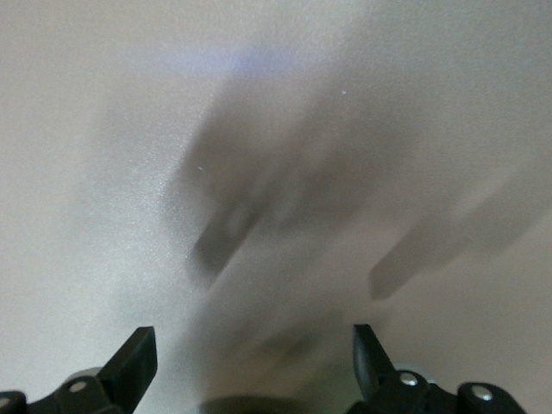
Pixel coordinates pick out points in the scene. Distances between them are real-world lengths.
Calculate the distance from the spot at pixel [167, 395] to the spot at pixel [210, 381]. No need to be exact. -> 3 cm
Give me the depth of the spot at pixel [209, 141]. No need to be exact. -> 14 cm
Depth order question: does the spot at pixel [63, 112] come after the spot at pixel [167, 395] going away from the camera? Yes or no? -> no
